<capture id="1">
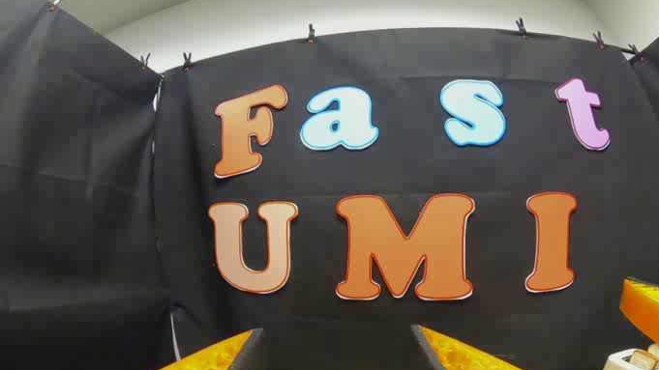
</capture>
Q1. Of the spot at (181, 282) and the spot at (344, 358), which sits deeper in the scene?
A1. the spot at (181, 282)

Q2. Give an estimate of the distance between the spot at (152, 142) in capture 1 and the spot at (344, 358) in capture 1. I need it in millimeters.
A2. 1132 mm

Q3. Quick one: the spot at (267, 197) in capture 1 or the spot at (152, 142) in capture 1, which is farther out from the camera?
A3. the spot at (152, 142) in capture 1

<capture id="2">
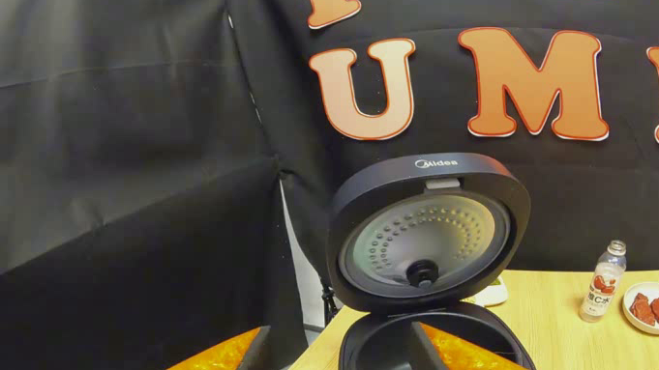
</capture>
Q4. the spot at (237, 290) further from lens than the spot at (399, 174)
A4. yep

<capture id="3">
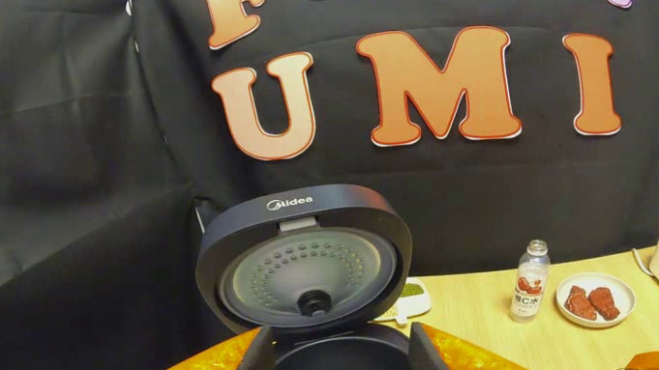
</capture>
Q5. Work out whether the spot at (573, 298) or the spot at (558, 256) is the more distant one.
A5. the spot at (558, 256)

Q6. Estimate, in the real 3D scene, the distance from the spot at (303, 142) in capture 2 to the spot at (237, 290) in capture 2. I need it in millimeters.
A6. 608 mm

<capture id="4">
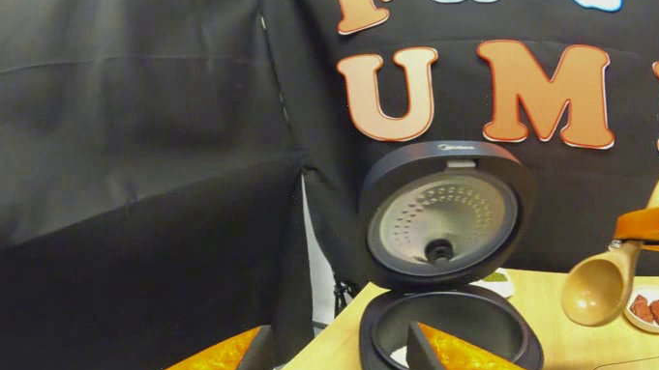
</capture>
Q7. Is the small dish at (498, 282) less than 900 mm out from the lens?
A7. yep

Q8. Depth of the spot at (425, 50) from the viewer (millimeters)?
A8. 770 mm

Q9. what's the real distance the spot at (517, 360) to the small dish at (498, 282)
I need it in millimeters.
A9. 443 mm

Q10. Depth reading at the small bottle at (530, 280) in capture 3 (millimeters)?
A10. 439 mm

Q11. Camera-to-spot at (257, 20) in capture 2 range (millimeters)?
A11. 947 mm

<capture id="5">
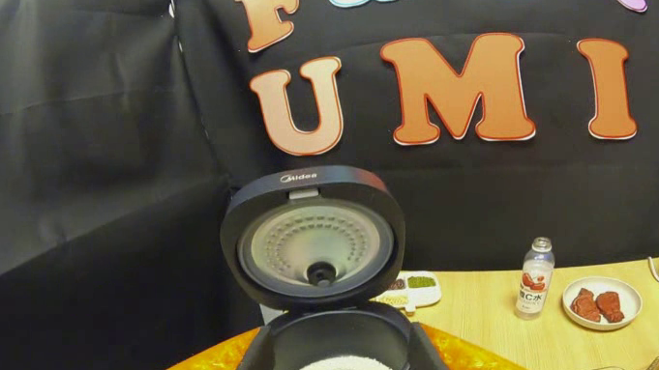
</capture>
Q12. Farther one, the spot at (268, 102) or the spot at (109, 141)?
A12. the spot at (268, 102)

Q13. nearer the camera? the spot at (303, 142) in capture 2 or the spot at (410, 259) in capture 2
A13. the spot at (410, 259) in capture 2

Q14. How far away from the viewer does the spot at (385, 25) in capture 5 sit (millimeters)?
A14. 690 mm

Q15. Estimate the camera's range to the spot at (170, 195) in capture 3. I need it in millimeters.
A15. 918 mm

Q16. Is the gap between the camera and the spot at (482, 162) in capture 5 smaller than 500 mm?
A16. nope

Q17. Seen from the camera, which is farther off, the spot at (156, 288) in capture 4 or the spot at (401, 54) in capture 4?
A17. the spot at (401, 54) in capture 4

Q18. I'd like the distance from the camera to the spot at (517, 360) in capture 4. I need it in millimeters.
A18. 243 mm

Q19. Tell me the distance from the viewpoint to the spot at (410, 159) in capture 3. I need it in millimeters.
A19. 708 mm

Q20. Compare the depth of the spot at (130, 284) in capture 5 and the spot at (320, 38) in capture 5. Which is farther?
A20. the spot at (320, 38) in capture 5

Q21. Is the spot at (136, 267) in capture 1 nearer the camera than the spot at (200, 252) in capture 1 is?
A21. yep

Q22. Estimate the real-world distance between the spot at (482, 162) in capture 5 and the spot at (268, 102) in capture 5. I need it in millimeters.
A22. 672 mm

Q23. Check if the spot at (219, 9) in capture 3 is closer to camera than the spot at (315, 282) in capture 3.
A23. nope

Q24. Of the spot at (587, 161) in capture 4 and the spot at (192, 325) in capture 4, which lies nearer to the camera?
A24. the spot at (587, 161) in capture 4

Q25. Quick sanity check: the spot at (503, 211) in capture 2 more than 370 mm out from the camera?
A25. nope

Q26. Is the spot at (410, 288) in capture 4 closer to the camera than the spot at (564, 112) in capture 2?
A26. yep

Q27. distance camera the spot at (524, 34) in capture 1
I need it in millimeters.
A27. 774 mm

